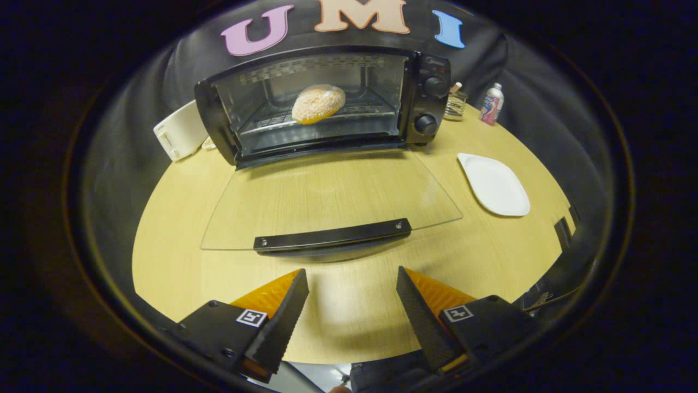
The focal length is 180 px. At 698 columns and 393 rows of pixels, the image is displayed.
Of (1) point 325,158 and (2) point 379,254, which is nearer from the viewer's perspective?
(2) point 379,254

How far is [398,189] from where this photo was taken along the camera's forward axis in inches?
9.13

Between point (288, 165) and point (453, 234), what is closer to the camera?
point (453, 234)

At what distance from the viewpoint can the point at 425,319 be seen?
0.230 ft

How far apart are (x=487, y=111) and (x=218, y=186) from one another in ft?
2.365

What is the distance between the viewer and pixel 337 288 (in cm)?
15.8

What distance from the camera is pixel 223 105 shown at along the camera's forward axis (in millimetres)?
147

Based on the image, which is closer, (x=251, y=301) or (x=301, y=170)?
(x=251, y=301)

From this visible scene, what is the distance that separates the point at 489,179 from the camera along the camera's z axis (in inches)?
9.26

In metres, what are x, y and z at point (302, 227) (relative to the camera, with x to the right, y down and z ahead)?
(-0.059, 0.032, 0.200)

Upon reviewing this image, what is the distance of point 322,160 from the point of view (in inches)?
10.56

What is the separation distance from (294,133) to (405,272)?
0.246 metres

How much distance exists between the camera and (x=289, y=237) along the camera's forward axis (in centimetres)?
15.1

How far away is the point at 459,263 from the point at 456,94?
43.0 cm

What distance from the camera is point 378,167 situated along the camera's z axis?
0.256 metres

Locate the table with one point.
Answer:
[180, 262]

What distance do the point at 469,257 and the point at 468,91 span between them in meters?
0.889

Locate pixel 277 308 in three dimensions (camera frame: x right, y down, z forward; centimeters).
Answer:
(-4.3, 6.9, 7.9)
